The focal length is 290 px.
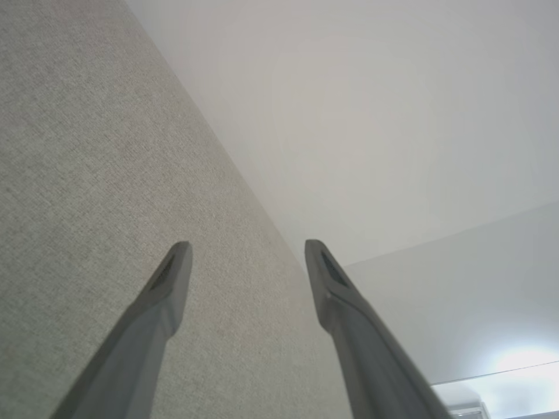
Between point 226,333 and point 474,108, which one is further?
point 474,108

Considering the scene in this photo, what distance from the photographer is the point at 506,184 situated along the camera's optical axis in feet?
2.261

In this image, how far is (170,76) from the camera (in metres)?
0.359

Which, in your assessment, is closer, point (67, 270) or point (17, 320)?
point (17, 320)

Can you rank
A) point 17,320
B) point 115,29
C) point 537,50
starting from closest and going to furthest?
point 17,320 < point 115,29 < point 537,50

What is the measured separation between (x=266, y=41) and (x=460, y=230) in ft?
2.150

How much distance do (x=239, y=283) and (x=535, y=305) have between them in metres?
1.008

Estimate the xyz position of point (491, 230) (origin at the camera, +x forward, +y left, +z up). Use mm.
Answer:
(769, -544, -56)

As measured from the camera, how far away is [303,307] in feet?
1.484

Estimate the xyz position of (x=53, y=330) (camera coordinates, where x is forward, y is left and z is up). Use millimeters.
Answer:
(130, 114, -62)

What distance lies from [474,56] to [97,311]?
2.244 ft

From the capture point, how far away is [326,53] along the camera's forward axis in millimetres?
537

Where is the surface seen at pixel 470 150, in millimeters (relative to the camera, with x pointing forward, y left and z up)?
(644, -408, 126)

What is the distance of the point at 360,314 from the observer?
74 millimetres

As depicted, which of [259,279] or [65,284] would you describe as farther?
[259,279]

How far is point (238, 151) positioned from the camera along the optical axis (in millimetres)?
648

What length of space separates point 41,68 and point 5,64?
0.023 m

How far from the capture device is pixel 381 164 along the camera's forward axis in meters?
0.666

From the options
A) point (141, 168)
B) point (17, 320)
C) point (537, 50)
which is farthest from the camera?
point (537, 50)

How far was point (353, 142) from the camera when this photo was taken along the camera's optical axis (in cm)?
63.5

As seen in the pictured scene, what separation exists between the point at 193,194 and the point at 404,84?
0.484m

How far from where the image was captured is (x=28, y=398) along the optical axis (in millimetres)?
112

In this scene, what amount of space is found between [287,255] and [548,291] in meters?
0.822
